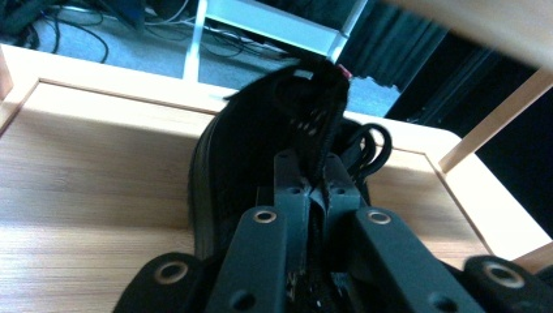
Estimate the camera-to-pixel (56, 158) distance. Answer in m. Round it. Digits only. 0.19
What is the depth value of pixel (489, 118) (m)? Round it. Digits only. 0.32
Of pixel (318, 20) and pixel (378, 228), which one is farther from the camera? pixel (318, 20)
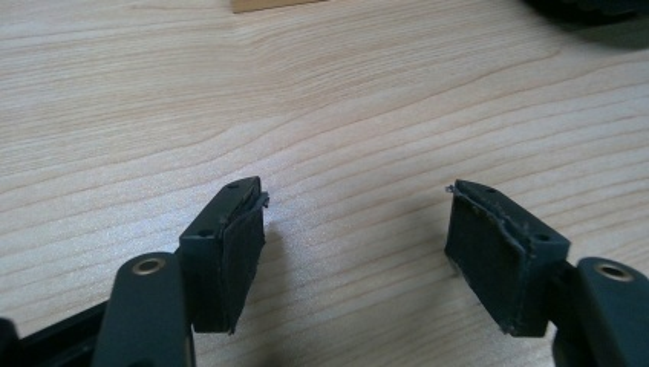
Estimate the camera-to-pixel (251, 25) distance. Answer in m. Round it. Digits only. 0.16
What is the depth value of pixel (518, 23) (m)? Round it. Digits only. 0.17
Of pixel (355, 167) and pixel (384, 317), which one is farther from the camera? pixel (355, 167)
